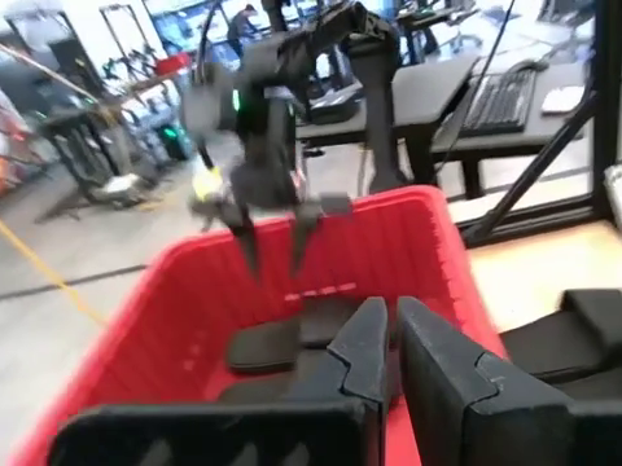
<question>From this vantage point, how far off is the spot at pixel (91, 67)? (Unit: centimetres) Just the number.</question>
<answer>490</answer>
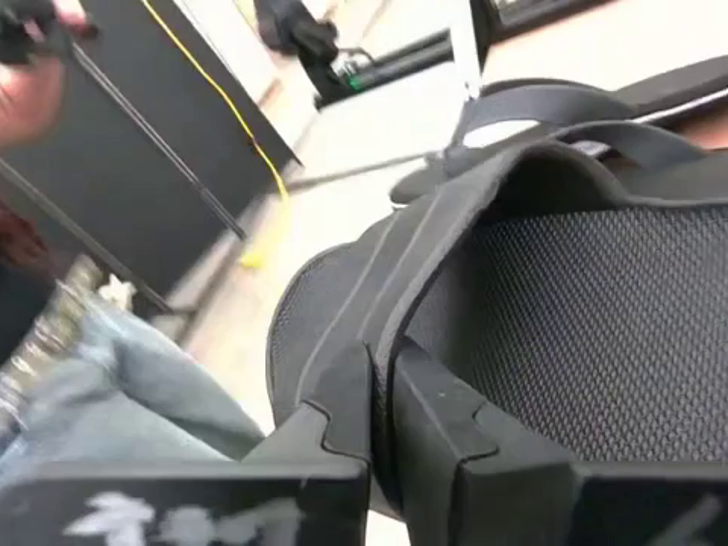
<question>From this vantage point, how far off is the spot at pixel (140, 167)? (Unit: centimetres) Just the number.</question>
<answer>222</answer>
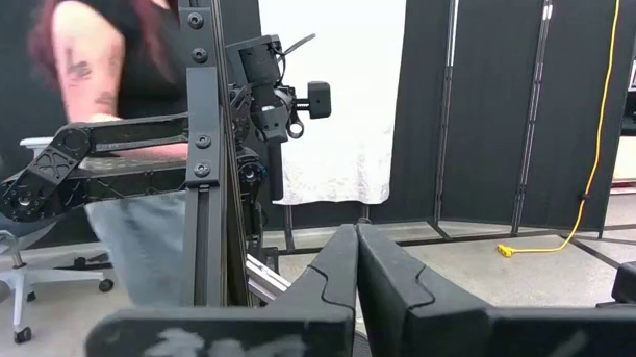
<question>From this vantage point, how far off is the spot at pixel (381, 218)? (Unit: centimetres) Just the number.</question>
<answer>261</answer>
